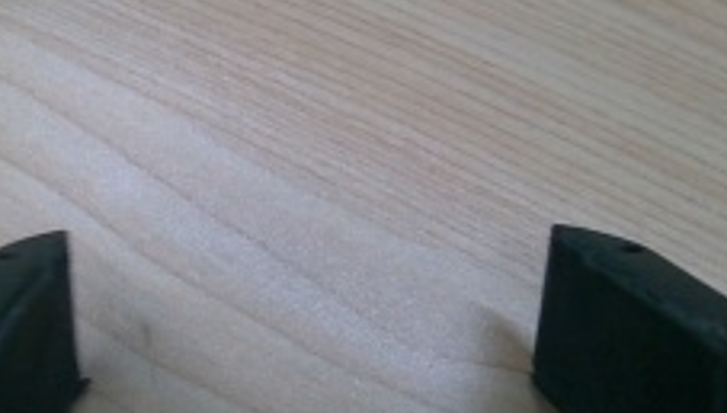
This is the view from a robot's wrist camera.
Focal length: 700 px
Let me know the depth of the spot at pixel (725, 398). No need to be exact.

7 centimeters or so.

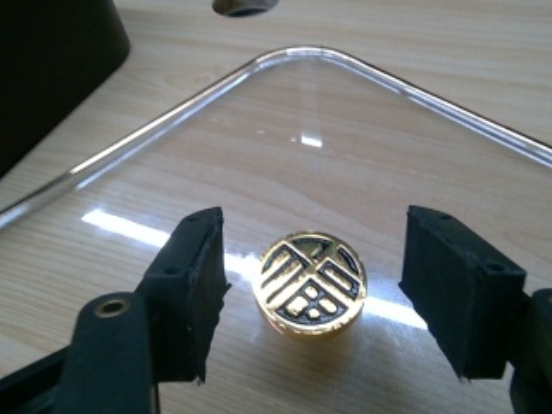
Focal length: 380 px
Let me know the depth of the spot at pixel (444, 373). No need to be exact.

12 centimeters or so.

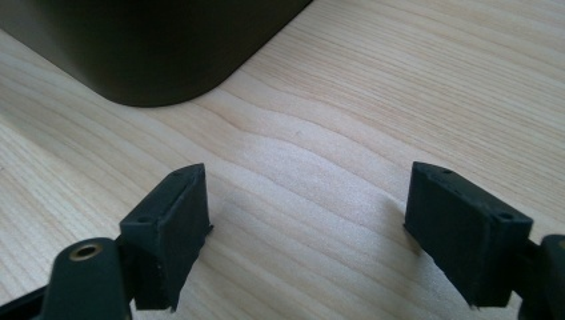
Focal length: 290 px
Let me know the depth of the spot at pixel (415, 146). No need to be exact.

12 centimeters or so.

